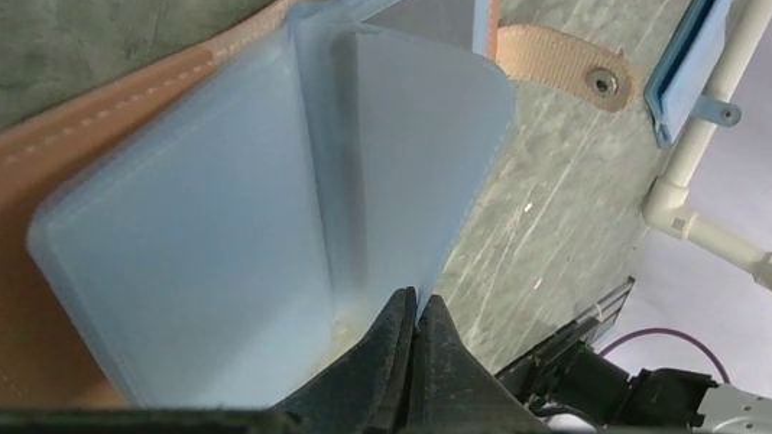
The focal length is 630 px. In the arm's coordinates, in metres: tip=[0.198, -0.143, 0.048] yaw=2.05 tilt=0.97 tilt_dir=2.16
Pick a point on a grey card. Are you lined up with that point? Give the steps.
Grey card: pixel (428, 7)
Spot straight below the gripper: (310, 240)
Gap right in the picture ≈ 0.051 m
Gap up in the picture ≈ 0.044 m
Picture right, in the arm's axes = (cos(yaw), sin(yaw)) = (cos(2.05), sin(2.05)) = (-0.461, 0.887)
Picture up, in the arm's axes = (-sin(yaw), cos(yaw)) = (-0.887, -0.461)
Move = gap right × picture right + gap up × picture up = 0.051 × (-0.461, 0.887) + 0.044 × (-0.887, -0.461) = (-0.063, 0.025) m
Target = tip + move = (0.198, -0.143) + (-0.063, 0.025) = (0.135, -0.118) m
Length of the move = √((-0.063)² + 0.025²) = 0.068 m
Lined up (within 0.02 m)? 0.068 ≥ 0.02, so no
